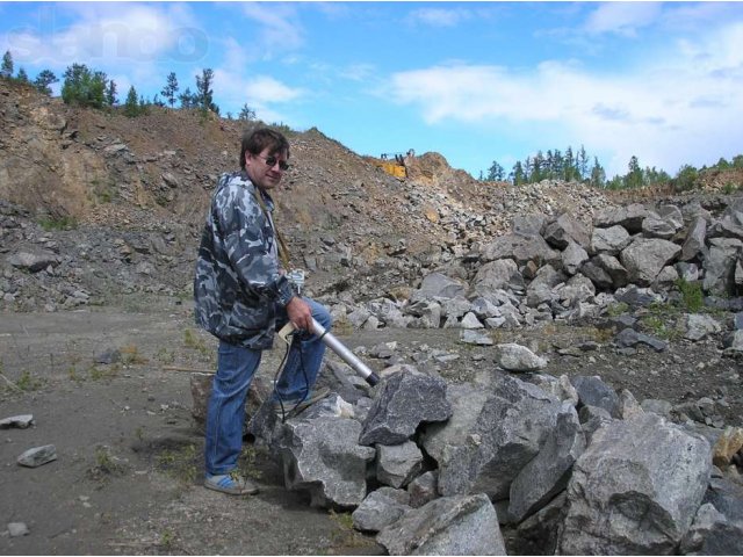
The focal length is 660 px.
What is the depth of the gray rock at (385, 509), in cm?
308.6
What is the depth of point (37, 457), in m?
3.619
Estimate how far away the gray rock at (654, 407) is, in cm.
557.0
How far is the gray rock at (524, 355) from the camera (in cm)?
536.3
